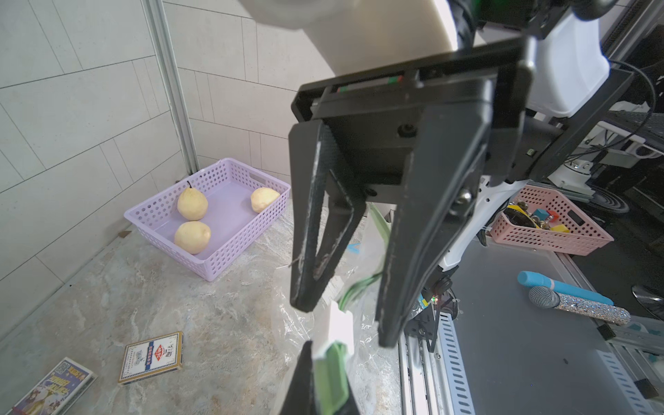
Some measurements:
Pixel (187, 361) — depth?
It's 41.1 cm away.
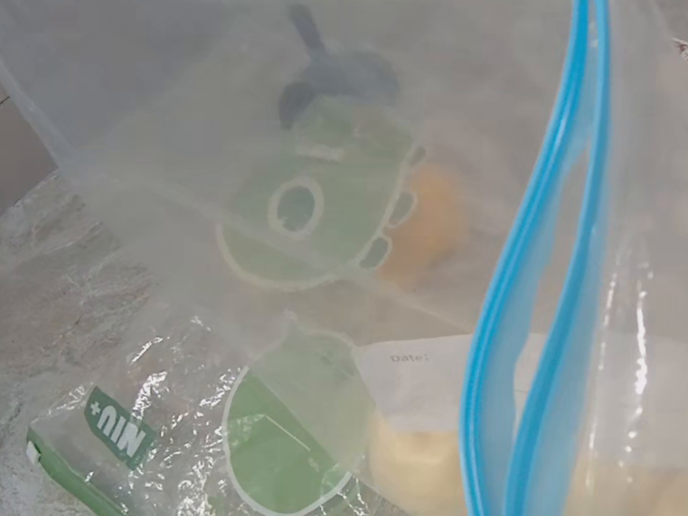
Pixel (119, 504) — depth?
It's 42.8 cm away.
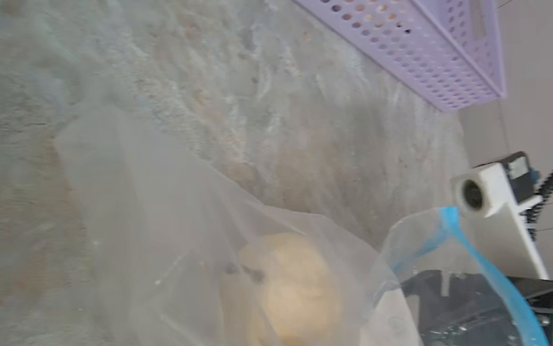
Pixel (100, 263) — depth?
It's 20.1 cm away.
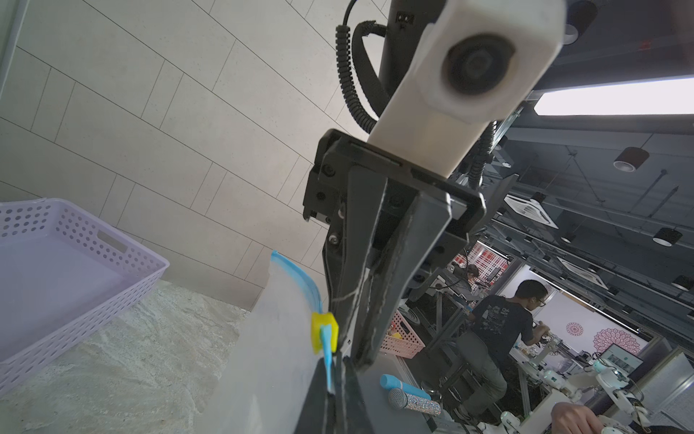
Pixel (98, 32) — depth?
It's 44.6 cm away.
